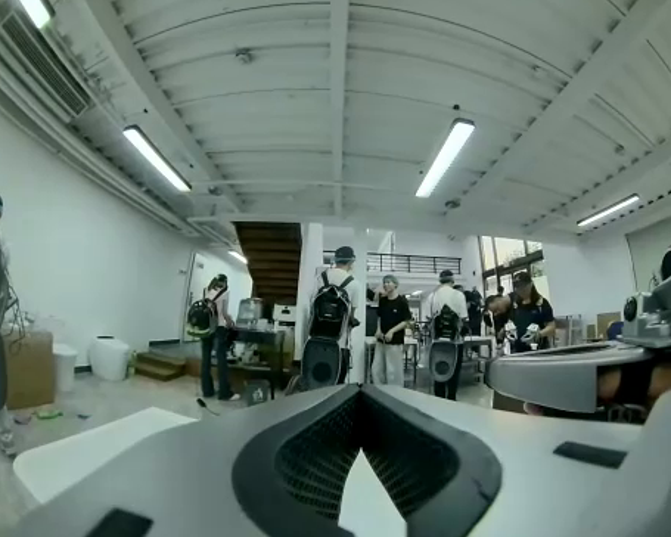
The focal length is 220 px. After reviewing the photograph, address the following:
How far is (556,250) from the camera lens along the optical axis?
405.8cm

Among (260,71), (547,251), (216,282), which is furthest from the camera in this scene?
(547,251)

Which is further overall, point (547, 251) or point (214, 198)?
point (547, 251)

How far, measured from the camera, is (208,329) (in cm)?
241.5

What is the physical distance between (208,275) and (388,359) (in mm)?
4781

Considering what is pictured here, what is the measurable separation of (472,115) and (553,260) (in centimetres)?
518.1

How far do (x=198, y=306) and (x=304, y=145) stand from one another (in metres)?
2.212

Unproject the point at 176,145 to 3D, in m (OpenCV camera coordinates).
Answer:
(-1.941, -1.452, 2.225)

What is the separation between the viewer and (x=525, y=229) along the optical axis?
3.526 meters

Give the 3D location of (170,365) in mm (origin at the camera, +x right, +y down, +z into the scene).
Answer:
(-2556, 1451, 2911)

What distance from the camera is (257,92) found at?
5.385 feet

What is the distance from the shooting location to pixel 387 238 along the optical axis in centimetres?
554.9

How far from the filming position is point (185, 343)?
431.5 cm

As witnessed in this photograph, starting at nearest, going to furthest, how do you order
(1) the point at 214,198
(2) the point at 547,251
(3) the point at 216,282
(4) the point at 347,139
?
(4) the point at 347,139 < (3) the point at 216,282 < (1) the point at 214,198 < (2) the point at 547,251

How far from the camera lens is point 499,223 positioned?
355.6 centimetres

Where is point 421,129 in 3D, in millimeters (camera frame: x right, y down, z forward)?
(820, -1405, 1901)

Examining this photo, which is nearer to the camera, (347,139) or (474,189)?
(347,139)

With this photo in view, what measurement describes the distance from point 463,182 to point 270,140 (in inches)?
98.91

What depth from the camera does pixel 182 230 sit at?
404.4 centimetres

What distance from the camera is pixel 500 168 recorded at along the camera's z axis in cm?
206.3

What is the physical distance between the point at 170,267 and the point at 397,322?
4.278 metres

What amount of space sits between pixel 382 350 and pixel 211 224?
386.1 centimetres

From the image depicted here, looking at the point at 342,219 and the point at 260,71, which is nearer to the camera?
the point at 260,71
